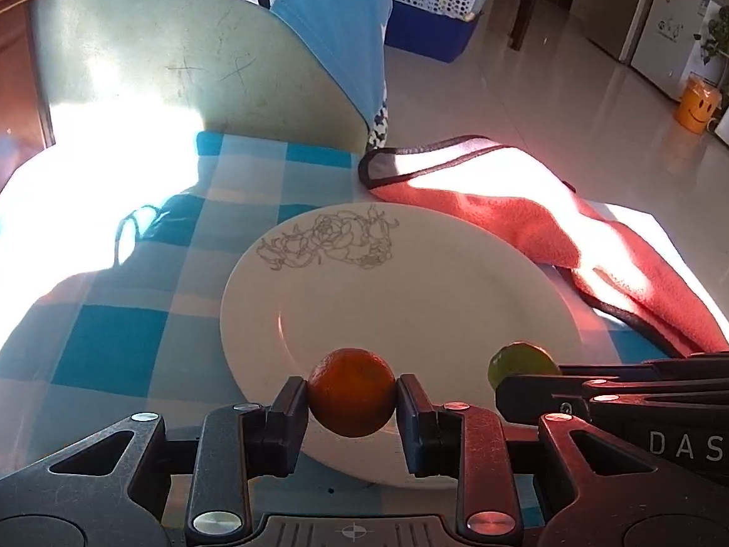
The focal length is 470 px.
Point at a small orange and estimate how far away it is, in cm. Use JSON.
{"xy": [353, 388], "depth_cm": 14.0}
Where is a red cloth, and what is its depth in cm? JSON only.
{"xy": [481, 181], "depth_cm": 35.6}
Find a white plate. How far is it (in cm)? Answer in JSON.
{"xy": [415, 286], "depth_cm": 28.5}
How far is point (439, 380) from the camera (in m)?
0.236
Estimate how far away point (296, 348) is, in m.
0.237
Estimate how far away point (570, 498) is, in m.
0.065
